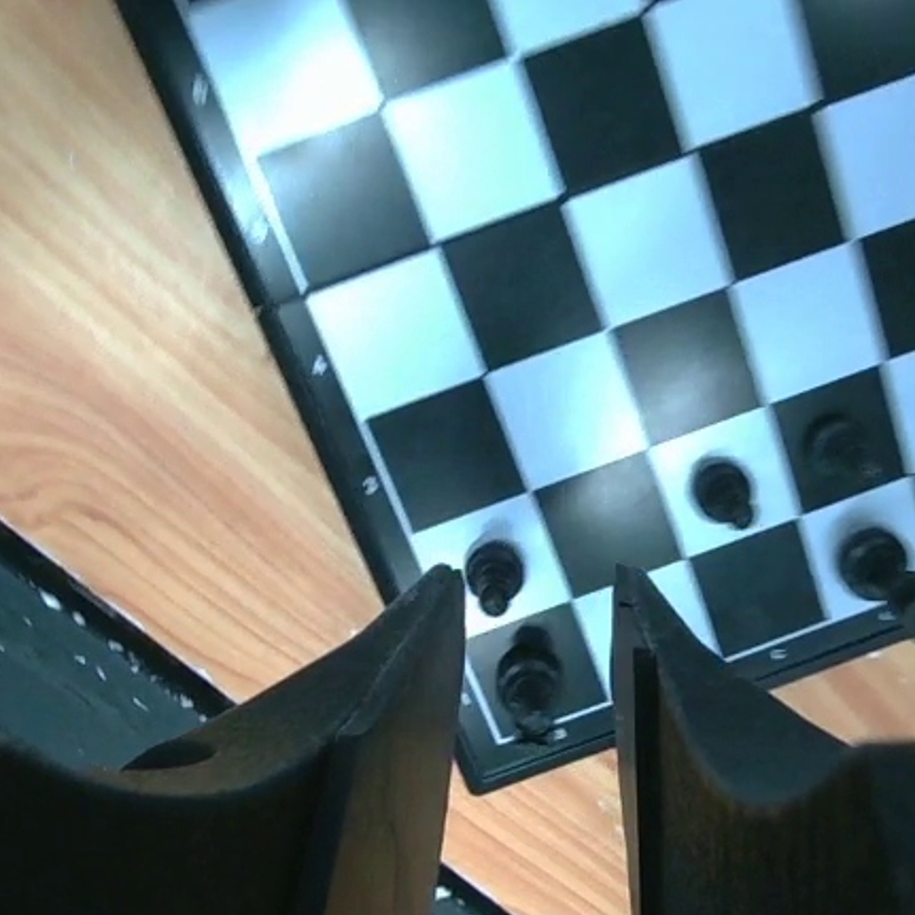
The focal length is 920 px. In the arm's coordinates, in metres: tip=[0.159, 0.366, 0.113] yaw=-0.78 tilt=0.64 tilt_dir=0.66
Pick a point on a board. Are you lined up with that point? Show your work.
Board: pixel (659, 209)
Where the gripper would land if lowered straight down: (518, 471)
Offset right in the image ≈ 0.034 m
Offset up in the image ≈ 0.063 m
Image right, in the arm's axes = (cos(yaw), sin(yaw)) = (cos(-0.78), sin(-0.78)) = (0.711, -0.703)
Image up, in the arm's axes = (-sin(yaw), cos(yaw)) = (0.703, 0.711)
Move = offset right × image right + offset up × image up = 0.034 × (0.711, -0.703) + 0.063 × (0.703, 0.711) = (0.068, 0.021) m
Target = tip + move = (0.159, 0.366) + (0.068, 0.021) = (0.227, 0.387) m
Distance to move = √(0.068² + 0.021²) = 0.071 m
Lined up (within 0.02 m)? 0.071 ≥ 0.02, so no
